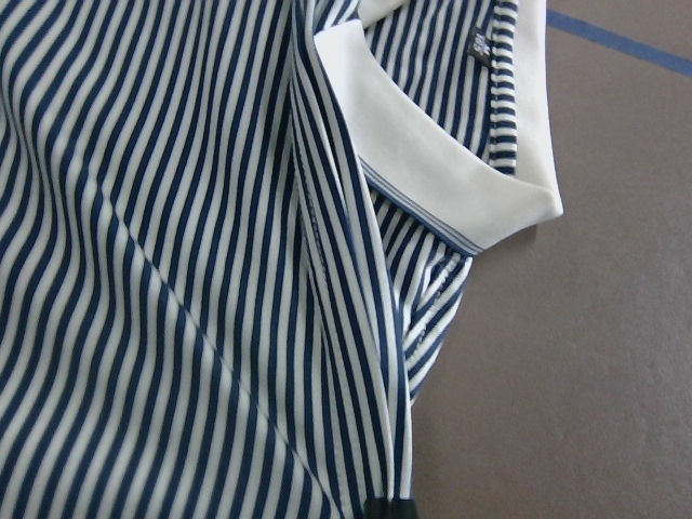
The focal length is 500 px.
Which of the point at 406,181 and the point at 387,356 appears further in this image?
the point at 406,181

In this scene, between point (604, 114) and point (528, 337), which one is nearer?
point (528, 337)

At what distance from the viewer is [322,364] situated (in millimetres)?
172

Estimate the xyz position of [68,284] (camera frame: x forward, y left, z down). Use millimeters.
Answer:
(168, 94, 9)

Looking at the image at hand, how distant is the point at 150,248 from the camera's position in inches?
6.94

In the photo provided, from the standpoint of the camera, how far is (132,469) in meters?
0.16

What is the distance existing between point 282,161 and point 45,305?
95 mm

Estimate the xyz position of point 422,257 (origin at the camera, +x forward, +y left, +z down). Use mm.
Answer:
(187, -28, 0)

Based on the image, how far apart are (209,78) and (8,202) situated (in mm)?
86

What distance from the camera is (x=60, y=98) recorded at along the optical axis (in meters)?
0.18

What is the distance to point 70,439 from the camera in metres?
0.16

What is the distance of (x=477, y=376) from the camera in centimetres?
18.5

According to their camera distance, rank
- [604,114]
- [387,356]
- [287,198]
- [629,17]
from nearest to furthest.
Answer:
[387,356] → [287,198] → [604,114] → [629,17]

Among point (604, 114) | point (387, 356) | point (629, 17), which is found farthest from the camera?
point (629, 17)

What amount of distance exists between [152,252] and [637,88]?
0.766 feet

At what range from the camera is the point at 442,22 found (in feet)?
0.73

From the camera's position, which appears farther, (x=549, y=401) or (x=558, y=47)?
(x=558, y=47)

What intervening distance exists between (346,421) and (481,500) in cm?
5.7

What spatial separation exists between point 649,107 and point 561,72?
4.6cm

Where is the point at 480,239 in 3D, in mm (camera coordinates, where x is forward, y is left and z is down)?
(190, -51, -7)

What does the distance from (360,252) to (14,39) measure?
0.503ft

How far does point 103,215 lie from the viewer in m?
0.17

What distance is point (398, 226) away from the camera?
0.19 m
